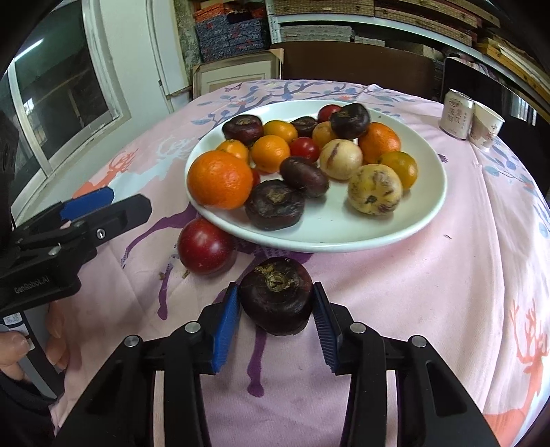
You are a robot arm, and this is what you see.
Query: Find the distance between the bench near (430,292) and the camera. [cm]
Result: Approximately 11.6 centimetres
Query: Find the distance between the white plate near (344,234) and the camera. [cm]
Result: Approximately 14.7 centimetres
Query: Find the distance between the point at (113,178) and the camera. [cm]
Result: Approximately 26.4 centimetres
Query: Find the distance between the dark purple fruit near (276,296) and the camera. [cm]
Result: Approximately 10.6 centimetres
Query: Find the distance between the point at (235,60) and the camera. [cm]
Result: Approximately 94.9 centimetres
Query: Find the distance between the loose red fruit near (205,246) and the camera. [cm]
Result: Approximately 12.9 centimetres
